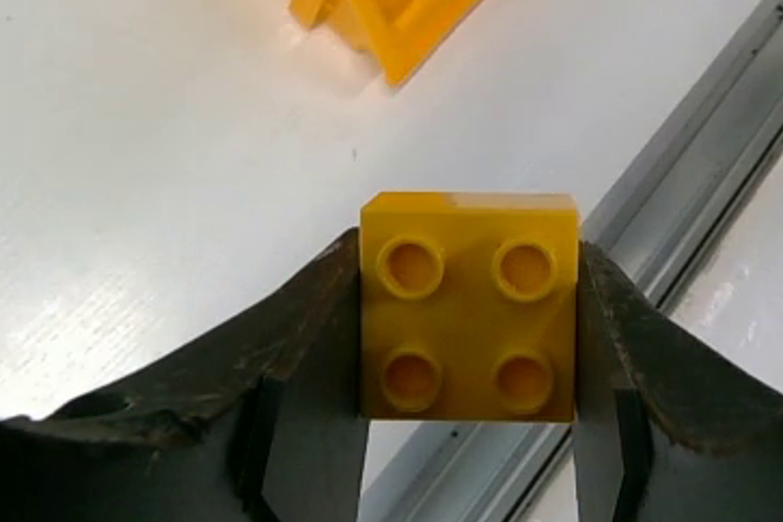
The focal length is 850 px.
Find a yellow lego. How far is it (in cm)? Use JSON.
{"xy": [471, 272], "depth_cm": 12.1}
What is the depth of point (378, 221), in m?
0.122
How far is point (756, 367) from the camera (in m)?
0.463
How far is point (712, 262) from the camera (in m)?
0.468
